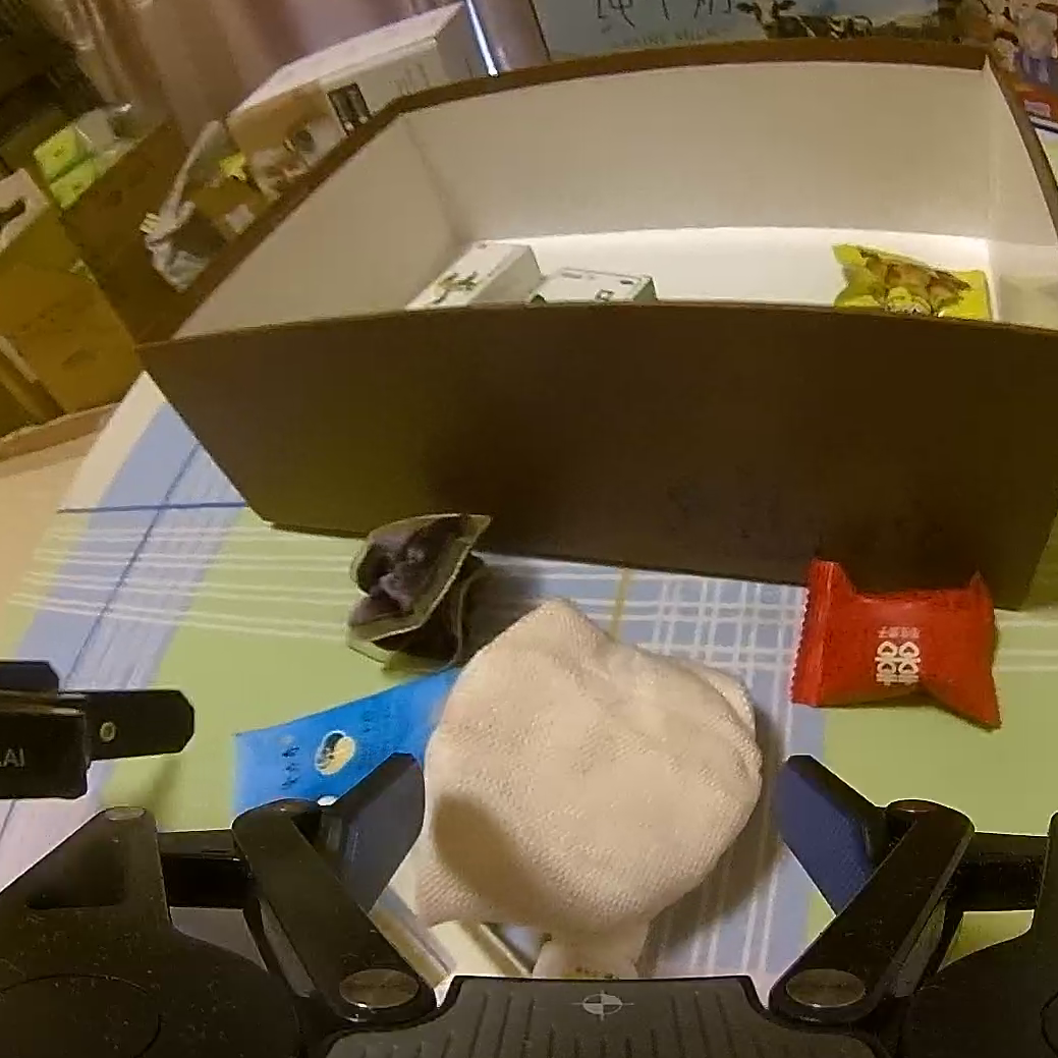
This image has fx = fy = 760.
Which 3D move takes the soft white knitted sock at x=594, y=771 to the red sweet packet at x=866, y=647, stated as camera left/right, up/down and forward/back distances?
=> 8 cm right, 3 cm up, 4 cm forward
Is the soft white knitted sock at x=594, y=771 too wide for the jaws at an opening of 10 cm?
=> No
